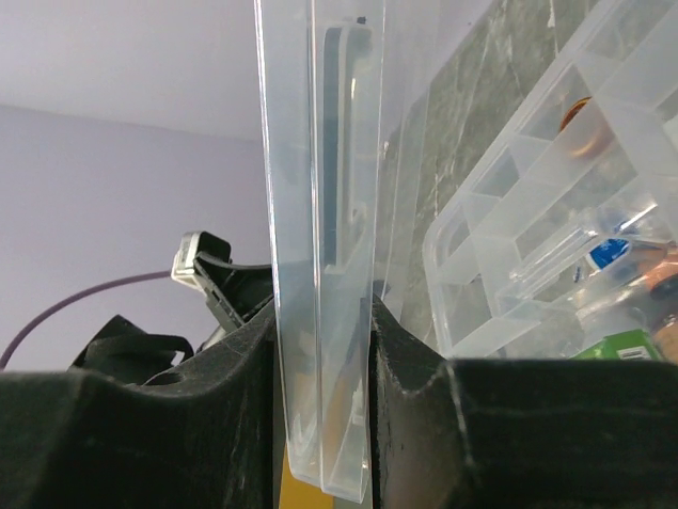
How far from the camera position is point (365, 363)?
4.64 inches

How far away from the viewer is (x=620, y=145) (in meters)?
0.147

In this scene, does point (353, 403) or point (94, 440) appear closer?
point (94, 440)

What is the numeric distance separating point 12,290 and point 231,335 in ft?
2.487

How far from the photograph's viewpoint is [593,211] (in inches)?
6.10

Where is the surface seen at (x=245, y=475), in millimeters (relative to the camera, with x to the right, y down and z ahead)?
(-16, 38, 73)

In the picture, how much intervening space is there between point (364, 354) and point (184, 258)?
0.887 ft

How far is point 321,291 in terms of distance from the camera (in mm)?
110

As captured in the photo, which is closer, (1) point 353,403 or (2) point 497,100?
(1) point 353,403

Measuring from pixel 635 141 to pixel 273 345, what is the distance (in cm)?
13.6

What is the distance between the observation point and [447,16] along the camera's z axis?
0.514 metres

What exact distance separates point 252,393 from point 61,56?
735 millimetres

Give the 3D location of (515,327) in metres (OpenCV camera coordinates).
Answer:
(0.084, 0.035, 0.198)

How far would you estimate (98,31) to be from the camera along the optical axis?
569 millimetres

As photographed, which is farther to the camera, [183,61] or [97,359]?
[183,61]

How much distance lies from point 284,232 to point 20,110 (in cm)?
88.1

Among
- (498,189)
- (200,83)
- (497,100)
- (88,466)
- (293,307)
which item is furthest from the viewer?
(200,83)

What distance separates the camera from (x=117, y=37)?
57.9 cm

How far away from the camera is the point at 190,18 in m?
0.543

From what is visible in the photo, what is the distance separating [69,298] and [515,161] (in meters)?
0.728

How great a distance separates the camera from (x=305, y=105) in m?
0.090

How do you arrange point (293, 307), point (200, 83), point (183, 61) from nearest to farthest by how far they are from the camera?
point (293, 307), point (183, 61), point (200, 83)

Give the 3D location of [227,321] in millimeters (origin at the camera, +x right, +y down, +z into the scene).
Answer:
(-81, 49, 309)
